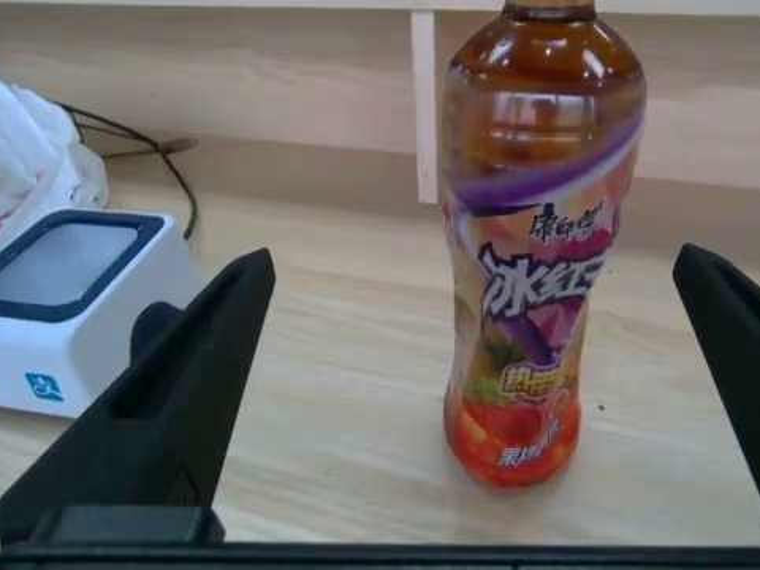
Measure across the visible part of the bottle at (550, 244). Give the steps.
Real size: about 5.0 cm
Edges: (449, 240), (610, 247)
Apparent size = sqrt((610 - 449)^2 + (247 - 240)^2) = 161 px
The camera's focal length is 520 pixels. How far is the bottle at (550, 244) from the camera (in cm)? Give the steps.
Distance = focal length * real size / apparent size = 520 * 5.0 / 161 = 16.1 cm
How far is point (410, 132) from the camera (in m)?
0.517
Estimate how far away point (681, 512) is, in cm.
21.4
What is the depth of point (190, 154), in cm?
56.5
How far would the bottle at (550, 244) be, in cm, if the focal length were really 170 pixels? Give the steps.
Distance = focal length * real size / apparent size = 170 * 5.0 / 161 = 5.3 cm
